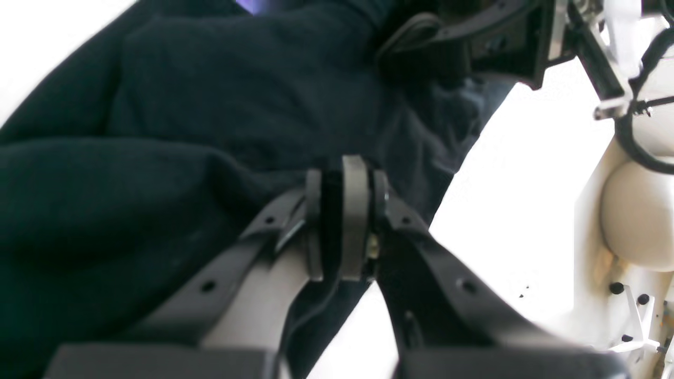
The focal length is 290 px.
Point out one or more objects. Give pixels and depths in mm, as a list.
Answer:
- t-shirt [184, 158]: 136 mm

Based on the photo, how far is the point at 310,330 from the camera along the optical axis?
0.176m

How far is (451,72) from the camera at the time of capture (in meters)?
0.164

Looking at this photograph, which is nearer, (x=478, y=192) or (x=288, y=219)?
(x=288, y=219)

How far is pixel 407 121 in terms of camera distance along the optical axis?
0.644ft

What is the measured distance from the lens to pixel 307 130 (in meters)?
0.166

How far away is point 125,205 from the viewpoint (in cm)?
12.7

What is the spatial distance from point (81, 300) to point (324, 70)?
165 millimetres

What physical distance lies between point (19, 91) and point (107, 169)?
0.179 feet

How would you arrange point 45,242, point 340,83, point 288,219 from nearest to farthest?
point 288,219
point 45,242
point 340,83

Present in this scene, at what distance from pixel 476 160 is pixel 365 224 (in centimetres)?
16.3

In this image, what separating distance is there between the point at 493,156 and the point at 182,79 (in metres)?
0.217

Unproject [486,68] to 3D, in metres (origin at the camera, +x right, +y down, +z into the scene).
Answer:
(0.082, -0.071, 0.163)

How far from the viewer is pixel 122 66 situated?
13.1 centimetres

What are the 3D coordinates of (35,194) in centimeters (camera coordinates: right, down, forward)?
(-13.0, 0.1, 11.9)

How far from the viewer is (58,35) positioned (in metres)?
0.130

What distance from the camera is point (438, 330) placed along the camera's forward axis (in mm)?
61

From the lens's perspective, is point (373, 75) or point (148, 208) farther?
point (373, 75)
